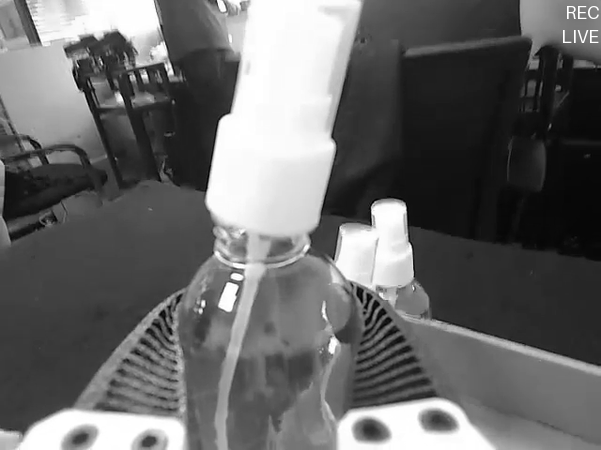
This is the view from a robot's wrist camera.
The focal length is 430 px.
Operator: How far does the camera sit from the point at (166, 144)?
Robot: Depth: 72.0 inches.
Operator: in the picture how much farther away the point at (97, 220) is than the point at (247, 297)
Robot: Roughly 18.3 inches farther from the camera.
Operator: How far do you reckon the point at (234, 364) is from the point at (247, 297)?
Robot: I get 0.6 inches.
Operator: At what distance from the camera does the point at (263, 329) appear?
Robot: I'd say 3.8 inches.
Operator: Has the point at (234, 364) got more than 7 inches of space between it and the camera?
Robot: No
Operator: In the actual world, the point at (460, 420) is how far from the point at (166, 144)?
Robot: Just about 74.0 inches.
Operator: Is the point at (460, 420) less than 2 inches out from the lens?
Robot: No
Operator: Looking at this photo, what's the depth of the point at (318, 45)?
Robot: Roughly 3.1 inches.
